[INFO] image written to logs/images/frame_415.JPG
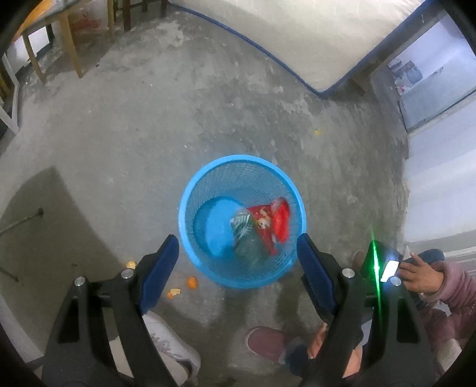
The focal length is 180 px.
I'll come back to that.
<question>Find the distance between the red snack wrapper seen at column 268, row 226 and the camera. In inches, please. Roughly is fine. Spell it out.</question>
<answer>Sixteen inches</answer>
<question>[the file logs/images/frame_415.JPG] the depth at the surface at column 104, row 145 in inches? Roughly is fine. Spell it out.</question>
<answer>Eighteen inches</answer>
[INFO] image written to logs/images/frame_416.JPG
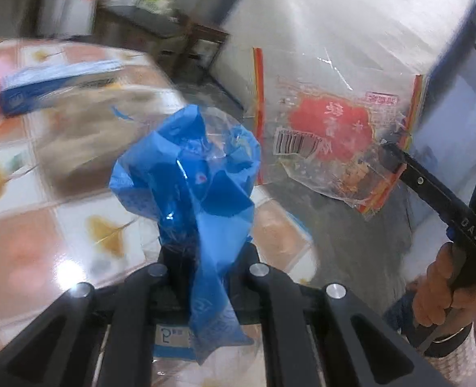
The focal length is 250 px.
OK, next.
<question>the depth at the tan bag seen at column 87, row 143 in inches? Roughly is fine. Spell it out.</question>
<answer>Eight inches</answer>
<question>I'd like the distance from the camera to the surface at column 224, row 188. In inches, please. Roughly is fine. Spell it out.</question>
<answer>Three inches</answer>
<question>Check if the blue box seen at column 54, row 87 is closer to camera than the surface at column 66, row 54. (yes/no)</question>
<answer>Yes</answer>
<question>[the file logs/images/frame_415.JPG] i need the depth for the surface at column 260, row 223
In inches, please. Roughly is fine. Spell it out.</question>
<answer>Seventeen inches</answer>
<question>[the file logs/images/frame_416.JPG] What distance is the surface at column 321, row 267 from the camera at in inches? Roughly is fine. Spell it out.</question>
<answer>Forty-four inches</answer>
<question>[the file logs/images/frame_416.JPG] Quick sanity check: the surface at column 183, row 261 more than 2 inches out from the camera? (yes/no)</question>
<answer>Yes</answer>
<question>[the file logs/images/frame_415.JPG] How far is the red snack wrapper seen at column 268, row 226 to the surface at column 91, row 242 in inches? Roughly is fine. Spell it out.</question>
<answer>Twenty inches</answer>
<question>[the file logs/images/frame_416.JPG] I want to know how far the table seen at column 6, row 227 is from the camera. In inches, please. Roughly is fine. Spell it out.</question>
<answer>Six inches</answer>
